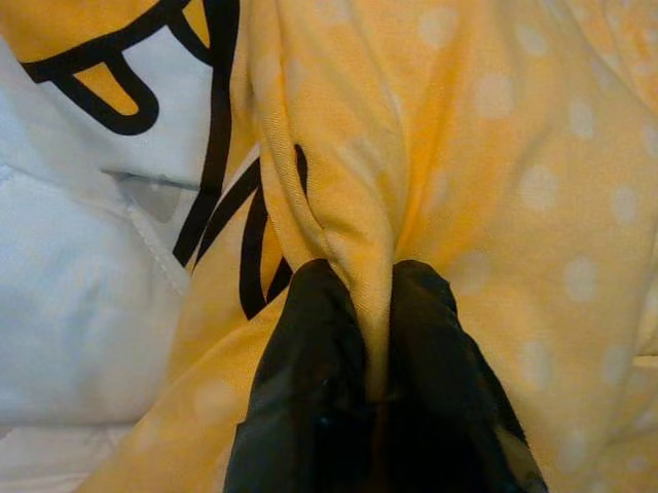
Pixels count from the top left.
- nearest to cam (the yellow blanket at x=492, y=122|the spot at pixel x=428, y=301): the spot at pixel x=428, y=301
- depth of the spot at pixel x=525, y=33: 4.3 inches
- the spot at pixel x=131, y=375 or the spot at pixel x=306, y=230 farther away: the spot at pixel x=131, y=375
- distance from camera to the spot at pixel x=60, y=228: 5.3 inches
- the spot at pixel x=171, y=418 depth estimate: 4.1 inches
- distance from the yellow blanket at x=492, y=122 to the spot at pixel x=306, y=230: 2.1 inches
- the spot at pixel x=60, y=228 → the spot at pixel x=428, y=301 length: 4.7 inches
